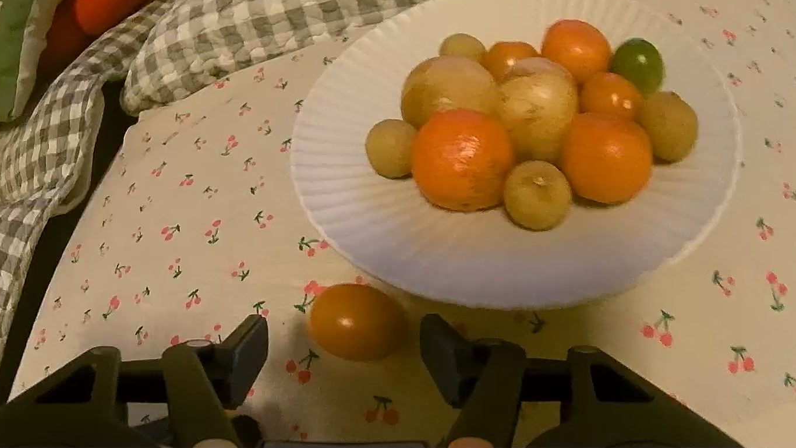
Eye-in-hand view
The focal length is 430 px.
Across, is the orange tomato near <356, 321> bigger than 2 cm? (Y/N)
Y
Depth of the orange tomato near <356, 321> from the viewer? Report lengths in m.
0.159 m
